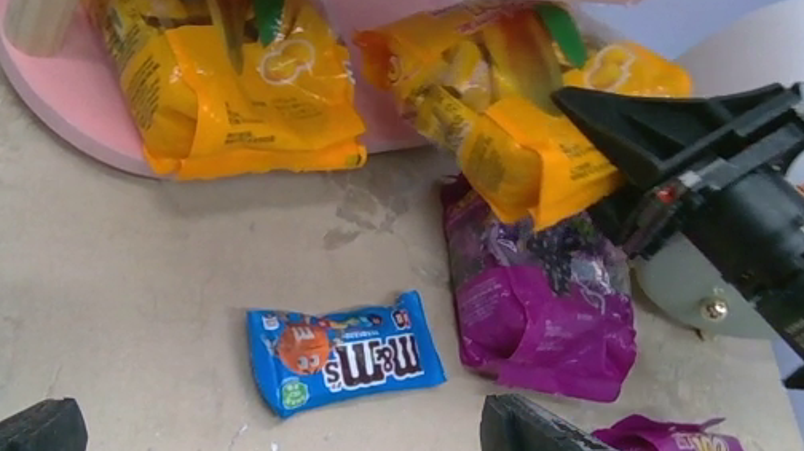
Query: To slide the purple bag near (x=536, y=281) toward the centre of the photo, which side of it should you push on, right or left?
Result: right
Query: Suppose the purple bag near (x=536, y=281) gets bumped leftward in the photo. Does that move it toward the centre?
Result: yes
